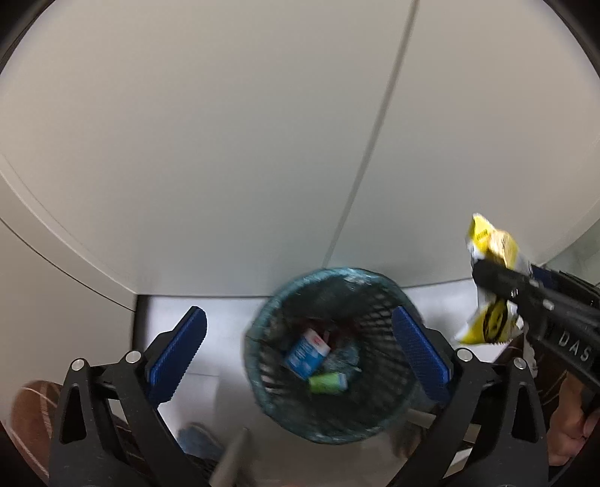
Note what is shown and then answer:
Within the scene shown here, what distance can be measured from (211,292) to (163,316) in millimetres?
235

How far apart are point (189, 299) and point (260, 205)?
0.477 metres

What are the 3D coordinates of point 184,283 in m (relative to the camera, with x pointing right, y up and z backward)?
(-0.217, -0.070, -0.401)

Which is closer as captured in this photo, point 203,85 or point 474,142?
point 203,85

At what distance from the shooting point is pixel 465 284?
0.641 metres

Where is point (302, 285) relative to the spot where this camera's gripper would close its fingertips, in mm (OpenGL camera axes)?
(7, -25, -222)

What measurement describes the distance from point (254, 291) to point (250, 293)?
2.1cm

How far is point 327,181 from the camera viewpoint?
0.641 ft

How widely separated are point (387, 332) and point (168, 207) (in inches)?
16.64

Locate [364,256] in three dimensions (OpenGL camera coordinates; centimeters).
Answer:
(10.1, -1.5, -34.0)

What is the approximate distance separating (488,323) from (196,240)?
0.305 metres

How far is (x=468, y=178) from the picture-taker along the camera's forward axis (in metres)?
0.186

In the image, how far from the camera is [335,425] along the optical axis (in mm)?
276

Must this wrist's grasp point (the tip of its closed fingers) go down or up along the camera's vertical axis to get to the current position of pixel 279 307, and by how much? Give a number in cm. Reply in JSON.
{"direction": "down", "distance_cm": 5.7}

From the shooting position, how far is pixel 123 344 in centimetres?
37.7

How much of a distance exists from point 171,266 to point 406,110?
1.213 feet

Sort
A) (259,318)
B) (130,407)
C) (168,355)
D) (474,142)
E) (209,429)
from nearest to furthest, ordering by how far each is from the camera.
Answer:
(130,407), (168,355), (474,142), (259,318), (209,429)

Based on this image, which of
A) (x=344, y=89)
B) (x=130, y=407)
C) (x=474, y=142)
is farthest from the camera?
(x=474, y=142)

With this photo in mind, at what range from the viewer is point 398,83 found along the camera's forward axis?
0.110 m

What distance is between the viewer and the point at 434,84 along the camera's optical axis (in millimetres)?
105

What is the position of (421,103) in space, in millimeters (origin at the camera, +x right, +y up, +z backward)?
(86, 99, -121)

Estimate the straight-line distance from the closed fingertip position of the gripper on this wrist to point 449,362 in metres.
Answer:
0.088

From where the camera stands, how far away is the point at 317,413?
1.066 feet

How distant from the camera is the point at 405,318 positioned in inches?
3.78

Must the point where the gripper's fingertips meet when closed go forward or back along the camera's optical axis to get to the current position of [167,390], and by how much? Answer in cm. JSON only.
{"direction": "back", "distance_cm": 6.7}

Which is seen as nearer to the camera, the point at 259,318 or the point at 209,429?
the point at 259,318
